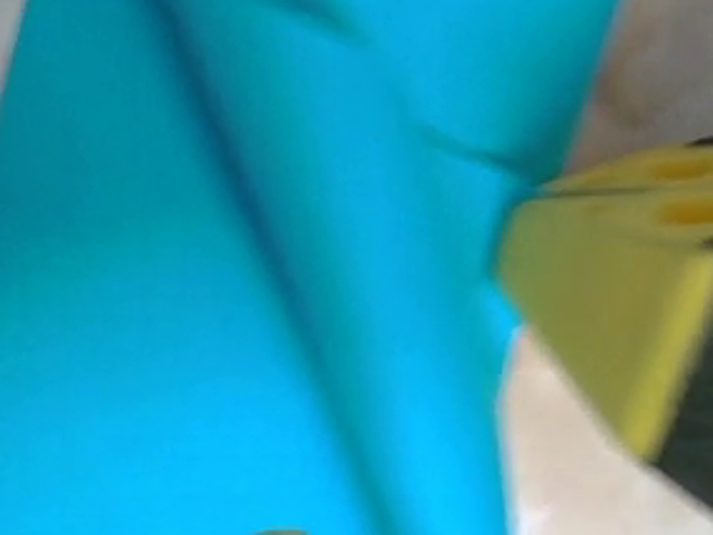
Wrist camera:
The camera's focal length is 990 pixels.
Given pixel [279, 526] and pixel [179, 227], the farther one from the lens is pixel [279, 526].
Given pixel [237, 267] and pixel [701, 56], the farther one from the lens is pixel [701, 56].
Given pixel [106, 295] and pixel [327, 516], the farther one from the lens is pixel [327, 516].
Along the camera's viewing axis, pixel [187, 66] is 0.125 metres out.
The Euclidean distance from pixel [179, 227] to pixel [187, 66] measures 0.021 metres.
